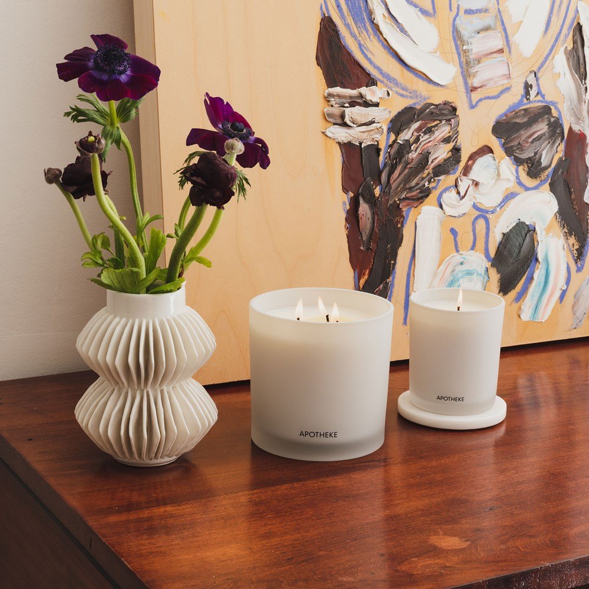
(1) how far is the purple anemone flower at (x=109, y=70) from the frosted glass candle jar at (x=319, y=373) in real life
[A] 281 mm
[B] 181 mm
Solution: A
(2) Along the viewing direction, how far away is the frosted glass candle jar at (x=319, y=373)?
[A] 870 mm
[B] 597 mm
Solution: A
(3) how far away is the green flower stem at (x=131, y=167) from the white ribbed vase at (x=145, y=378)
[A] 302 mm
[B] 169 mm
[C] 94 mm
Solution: B
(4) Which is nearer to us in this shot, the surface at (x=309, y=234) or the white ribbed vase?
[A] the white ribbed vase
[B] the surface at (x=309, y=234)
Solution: A
